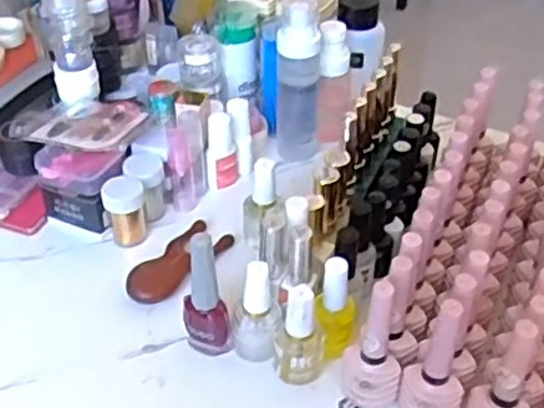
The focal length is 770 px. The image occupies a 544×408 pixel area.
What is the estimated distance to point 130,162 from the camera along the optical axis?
59.0cm

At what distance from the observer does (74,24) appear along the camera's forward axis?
0.600 metres

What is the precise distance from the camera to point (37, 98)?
25.07 inches

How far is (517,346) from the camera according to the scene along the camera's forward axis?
0.401 metres

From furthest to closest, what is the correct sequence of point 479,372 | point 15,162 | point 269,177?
point 15,162
point 269,177
point 479,372

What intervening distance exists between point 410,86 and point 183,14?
7.460 feet

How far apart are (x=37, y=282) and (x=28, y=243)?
0.112 ft

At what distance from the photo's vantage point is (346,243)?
19.19 inches

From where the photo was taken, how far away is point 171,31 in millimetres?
702

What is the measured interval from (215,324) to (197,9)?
0.310 metres

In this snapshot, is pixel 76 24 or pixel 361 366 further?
pixel 76 24

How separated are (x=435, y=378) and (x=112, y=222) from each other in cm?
27.3

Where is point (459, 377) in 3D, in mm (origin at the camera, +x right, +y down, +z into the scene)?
(113, 105, 459)

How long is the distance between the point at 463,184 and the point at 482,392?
18.7cm

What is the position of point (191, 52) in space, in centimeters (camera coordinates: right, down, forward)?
(-6.9, -12.8, 65.5)

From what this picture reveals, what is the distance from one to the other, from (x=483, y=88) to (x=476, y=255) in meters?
0.185

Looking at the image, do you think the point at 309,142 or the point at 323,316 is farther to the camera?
the point at 309,142

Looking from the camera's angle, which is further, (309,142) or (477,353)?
(309,142)

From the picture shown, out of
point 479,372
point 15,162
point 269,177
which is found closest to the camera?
point 479,372

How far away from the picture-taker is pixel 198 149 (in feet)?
1.993

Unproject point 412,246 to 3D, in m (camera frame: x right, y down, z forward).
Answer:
(0.082, 0.025, 0.447)

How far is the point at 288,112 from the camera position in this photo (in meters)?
0.651

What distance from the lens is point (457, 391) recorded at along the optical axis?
1.455 ft
